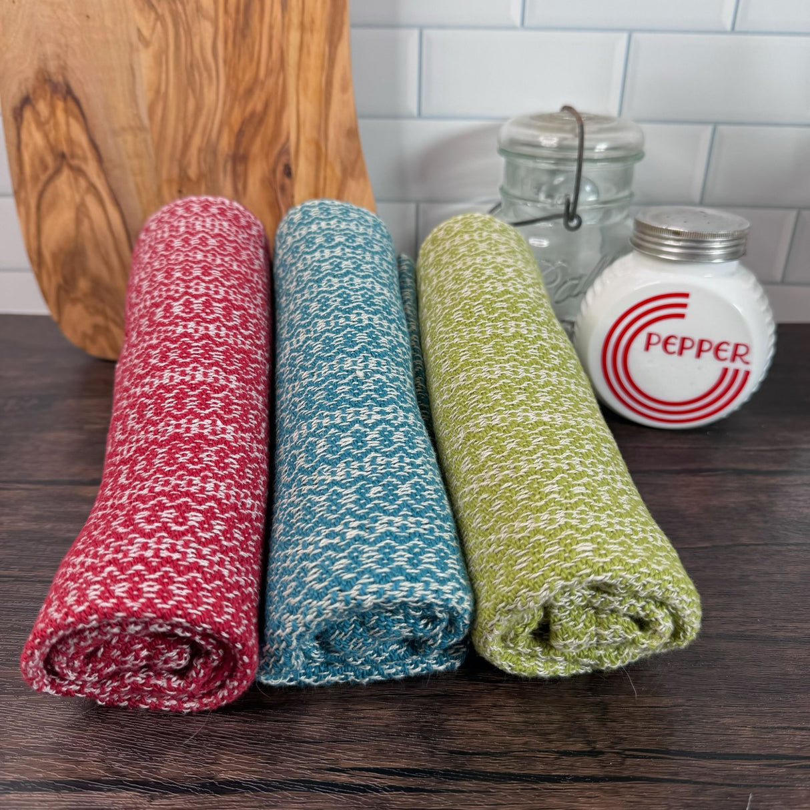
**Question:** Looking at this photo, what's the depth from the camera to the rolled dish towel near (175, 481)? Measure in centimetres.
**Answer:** 42.9

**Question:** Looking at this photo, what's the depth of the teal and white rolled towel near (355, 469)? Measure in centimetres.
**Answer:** 43.1

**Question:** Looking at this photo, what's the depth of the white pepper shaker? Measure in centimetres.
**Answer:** 55.4

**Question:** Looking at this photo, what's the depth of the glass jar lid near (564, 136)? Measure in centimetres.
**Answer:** 62.1

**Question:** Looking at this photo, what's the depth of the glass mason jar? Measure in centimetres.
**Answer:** 64.8

